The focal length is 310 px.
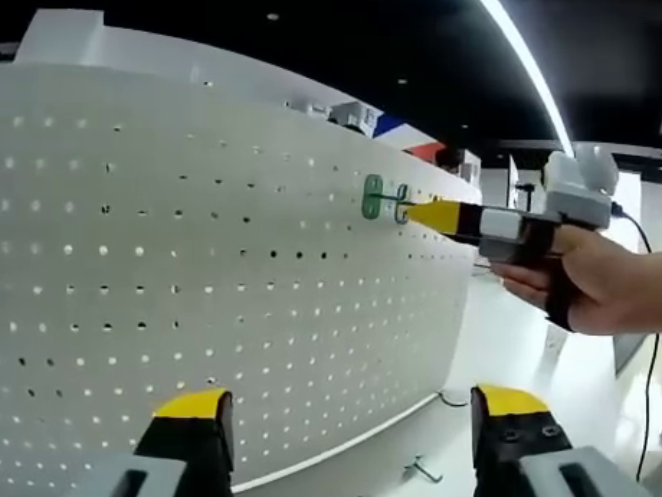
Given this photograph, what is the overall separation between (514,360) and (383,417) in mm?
457

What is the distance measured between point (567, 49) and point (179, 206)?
3389mm

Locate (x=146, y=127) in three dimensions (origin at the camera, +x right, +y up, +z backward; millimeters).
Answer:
(-120, 77, -158)

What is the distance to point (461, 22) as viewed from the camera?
1.89 metres

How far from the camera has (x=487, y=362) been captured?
0.63 metres

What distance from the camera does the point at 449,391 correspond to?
1.628ft

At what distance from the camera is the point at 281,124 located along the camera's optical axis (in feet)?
0.72

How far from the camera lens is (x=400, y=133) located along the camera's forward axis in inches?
164.41

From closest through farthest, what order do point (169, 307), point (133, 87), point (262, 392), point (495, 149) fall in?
1. point (133, 87)
2. point (169, 307)
3. point (262, 392)
4. point (495, 149)

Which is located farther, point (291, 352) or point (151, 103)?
point (291, 352)

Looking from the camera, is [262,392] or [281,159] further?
[262,392]

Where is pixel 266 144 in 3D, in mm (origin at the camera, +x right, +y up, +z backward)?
(-49, 78, -216)

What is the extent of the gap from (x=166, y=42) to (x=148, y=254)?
287.2 centimetres

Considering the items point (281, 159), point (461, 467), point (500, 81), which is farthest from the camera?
point (500, 81)

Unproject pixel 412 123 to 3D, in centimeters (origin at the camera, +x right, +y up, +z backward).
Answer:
(115.1, 180.6, -401.0)

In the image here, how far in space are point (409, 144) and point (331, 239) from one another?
176.85 inches

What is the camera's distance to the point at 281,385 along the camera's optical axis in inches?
10.23

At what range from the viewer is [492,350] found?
0.69 m

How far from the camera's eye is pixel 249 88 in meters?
2.54

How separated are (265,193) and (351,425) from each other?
0.978 feet

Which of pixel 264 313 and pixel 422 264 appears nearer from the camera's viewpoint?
pixel 264 313

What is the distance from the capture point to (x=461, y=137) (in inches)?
170.96

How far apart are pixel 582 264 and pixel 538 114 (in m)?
4.34
